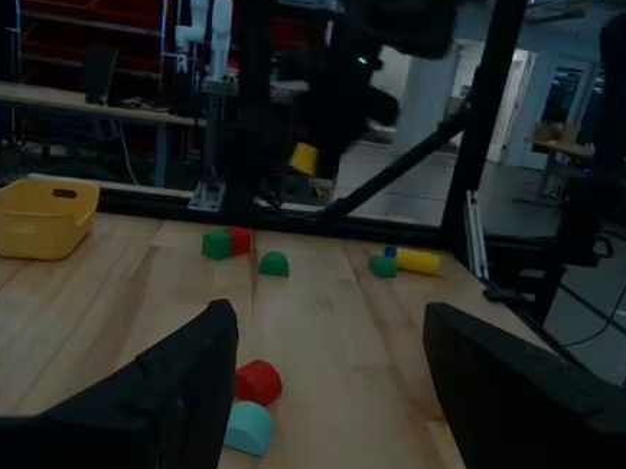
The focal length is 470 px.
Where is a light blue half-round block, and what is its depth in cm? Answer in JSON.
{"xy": [250, 433], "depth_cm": 31.3}
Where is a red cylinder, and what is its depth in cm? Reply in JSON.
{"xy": [258, 386], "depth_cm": 36.1}
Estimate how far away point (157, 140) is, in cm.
312.6
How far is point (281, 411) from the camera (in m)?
0.359
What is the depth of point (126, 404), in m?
0.060
